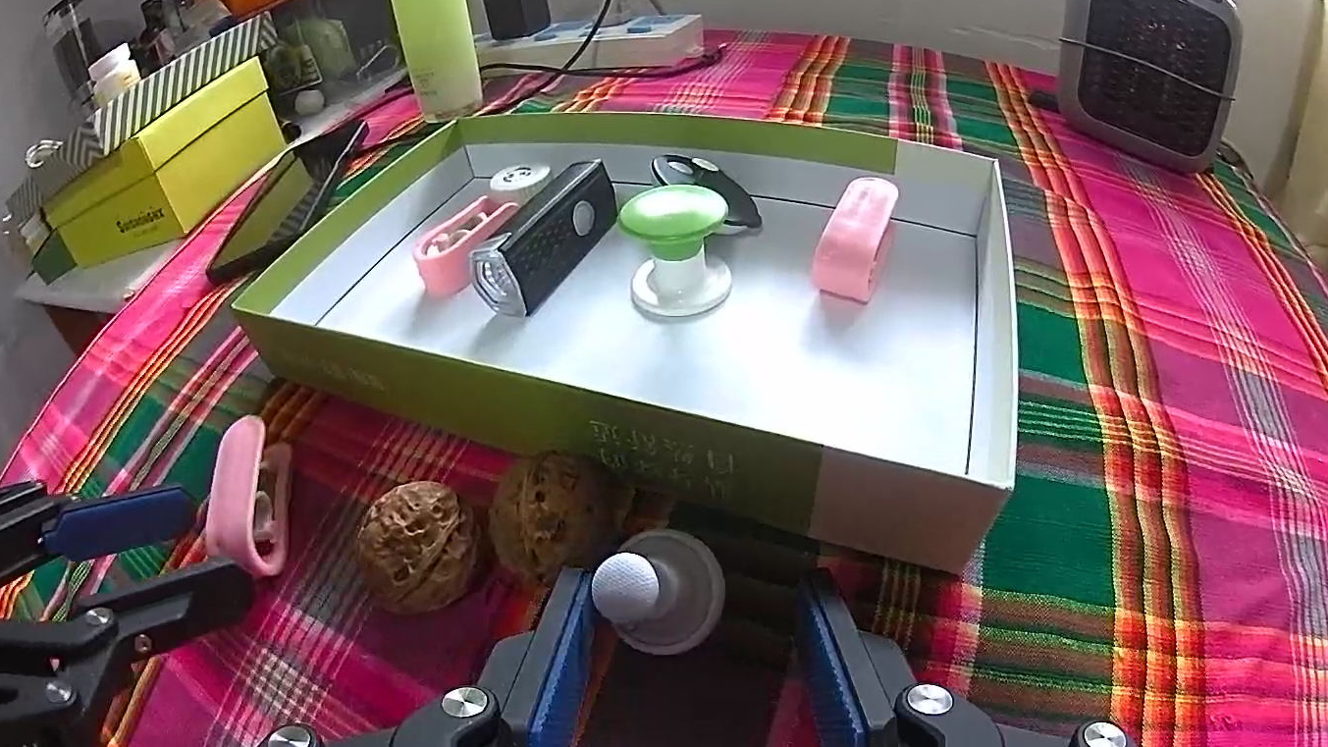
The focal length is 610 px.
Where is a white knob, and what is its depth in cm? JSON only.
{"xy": [625, 589], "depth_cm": 10.2}
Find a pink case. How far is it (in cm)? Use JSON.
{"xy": [854, 243], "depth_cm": 17.2}
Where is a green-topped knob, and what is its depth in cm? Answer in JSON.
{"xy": [674, 217], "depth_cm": 17.0}
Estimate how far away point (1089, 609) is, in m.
0.116
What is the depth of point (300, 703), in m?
0.117
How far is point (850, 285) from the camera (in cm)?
17.6
